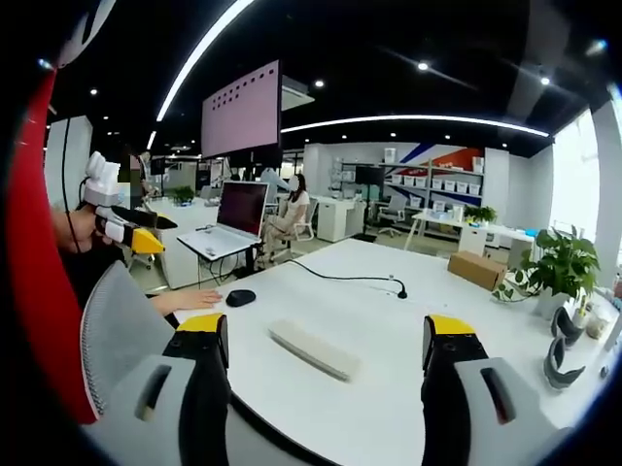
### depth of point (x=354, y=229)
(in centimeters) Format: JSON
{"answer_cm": 480.2}

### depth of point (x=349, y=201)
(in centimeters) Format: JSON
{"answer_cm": 467.2}

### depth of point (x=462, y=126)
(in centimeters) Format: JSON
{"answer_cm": 417.2}

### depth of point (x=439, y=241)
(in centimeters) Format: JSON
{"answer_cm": 442.7}

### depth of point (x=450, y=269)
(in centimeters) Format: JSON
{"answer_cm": 88.9}

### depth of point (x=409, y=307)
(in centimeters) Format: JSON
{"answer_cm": 60.6}

